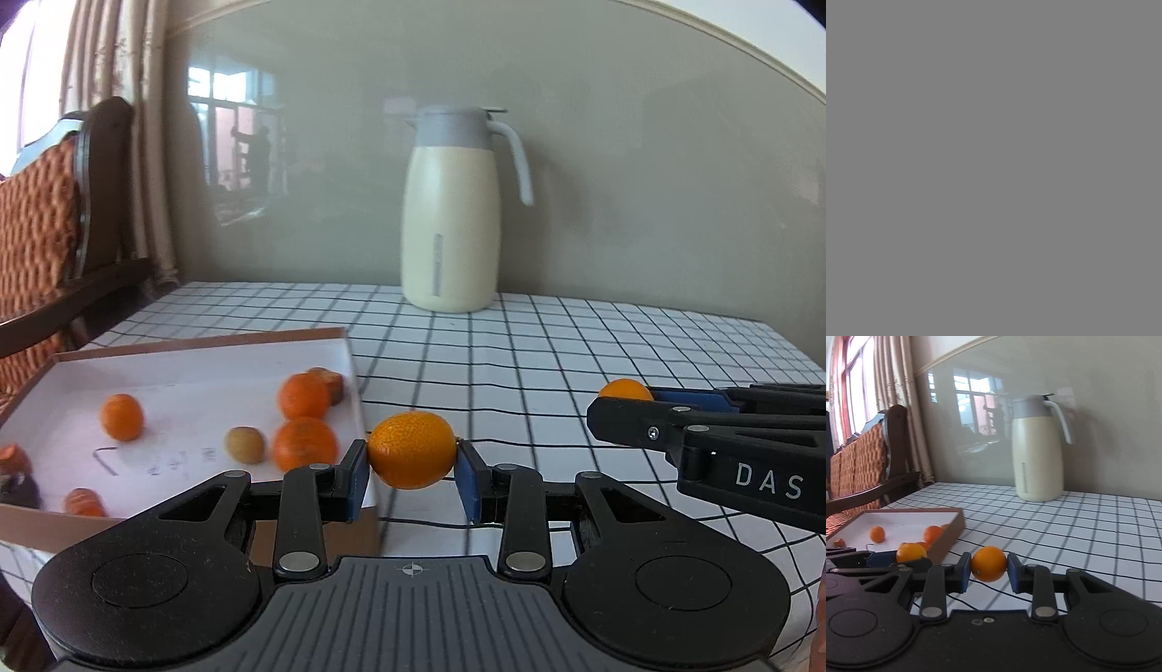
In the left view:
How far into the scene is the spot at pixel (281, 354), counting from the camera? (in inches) About 13.0 inches.
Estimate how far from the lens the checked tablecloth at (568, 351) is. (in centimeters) About 40.9 centimeters.
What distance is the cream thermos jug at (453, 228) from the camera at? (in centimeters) About 44.8 centimeters.
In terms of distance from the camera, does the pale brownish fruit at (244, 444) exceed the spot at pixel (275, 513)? Yes.
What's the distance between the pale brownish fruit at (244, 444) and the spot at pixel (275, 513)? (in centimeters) About 16.0 centimeters.
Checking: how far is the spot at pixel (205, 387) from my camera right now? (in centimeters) About 32.0 centimeters.
